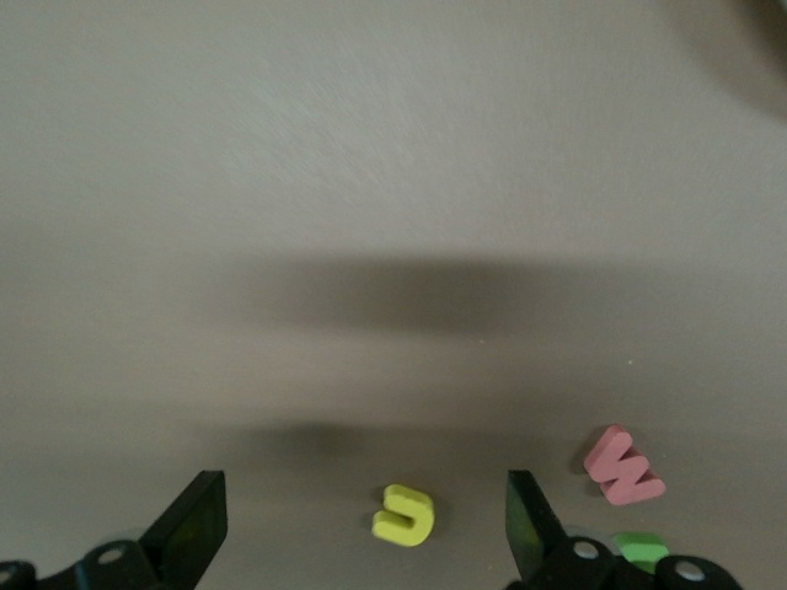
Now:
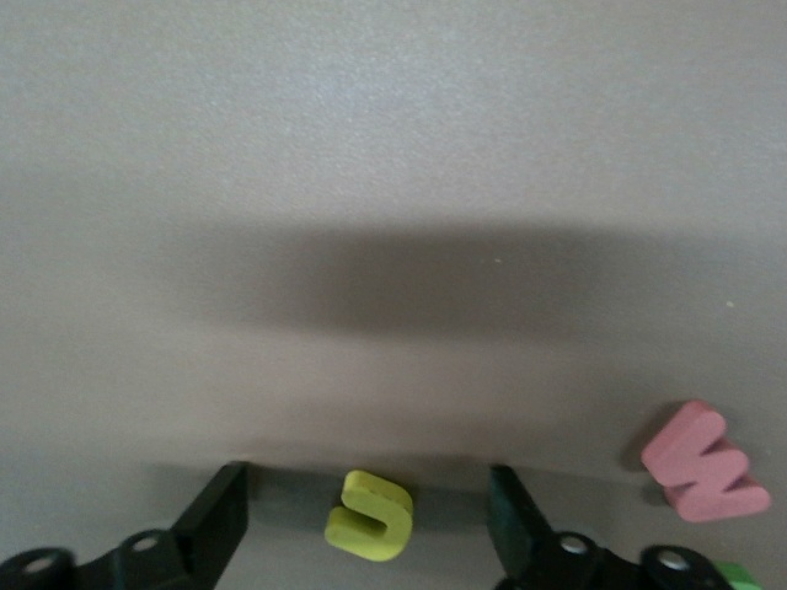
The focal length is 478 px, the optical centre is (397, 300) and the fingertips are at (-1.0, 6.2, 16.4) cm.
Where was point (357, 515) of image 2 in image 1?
[395, 515]
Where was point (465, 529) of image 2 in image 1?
[469, 519]
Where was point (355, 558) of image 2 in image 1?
[393, 545]
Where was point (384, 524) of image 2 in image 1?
[413, 520]
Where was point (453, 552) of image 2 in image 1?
[461, 537]
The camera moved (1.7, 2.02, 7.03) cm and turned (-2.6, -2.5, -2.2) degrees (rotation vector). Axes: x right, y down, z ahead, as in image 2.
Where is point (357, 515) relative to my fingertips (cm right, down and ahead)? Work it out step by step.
In image 1: (395, 515)
Lens distortion: small
With the camera's turn undone = (395, 515) rotated by (2.6, 2.5, 2.2) degrees = (408, 490)
Disparity in x = 408 − 357 = 51 px
Pixels from centre = 408 − 397 = 11 px
Depth = (focal length × move right − pixels from centre × move ahead) ÷ disparity = (478 × 1.7 − 11 × 7.03) ÷ 51 = (812.6 − 77.33) ÷ 51 = 735.27 ÷ 51 = 14.4 cm
Right of the camera = (x − centre x) × depth ÷ focal length = (357 − 397) × 14.4 ÷ 478 = -1.2 cm
Down from the camera = (y − centre y) × depth ÷ focal length = (515 − 300) × 14.4 ÷ 478 = 6.5 cm
From the fingertips = (right, down, depth) − fingertips = (-1.2, 6.5, 14.4) − (-1.0, 6.2, 16.4) = (-0.2, 0.3, -2.0) cm
Between the fingers? yes
